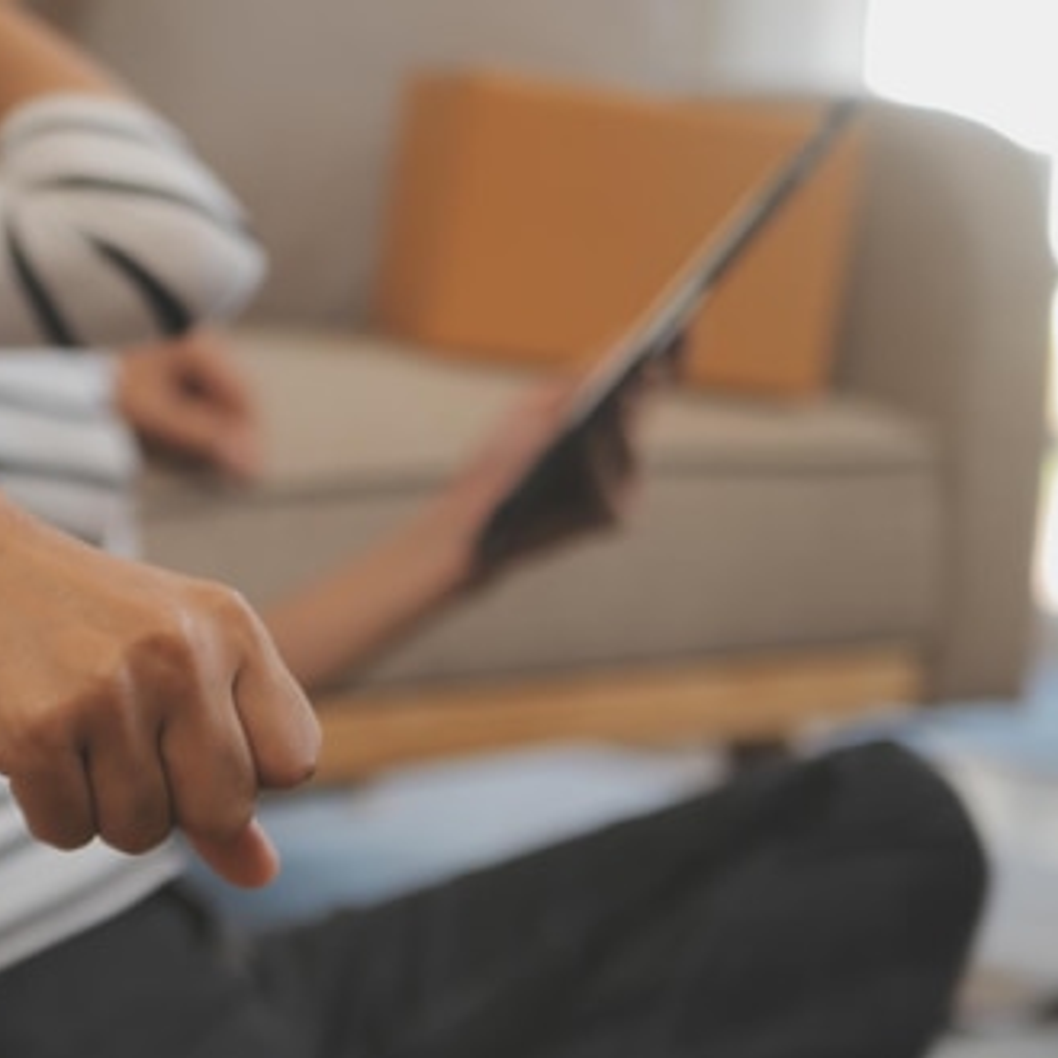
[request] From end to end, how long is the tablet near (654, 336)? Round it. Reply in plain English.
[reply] That's around 0.3 m.
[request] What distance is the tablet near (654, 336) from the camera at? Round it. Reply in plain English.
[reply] Its depth is about 1.8 m.
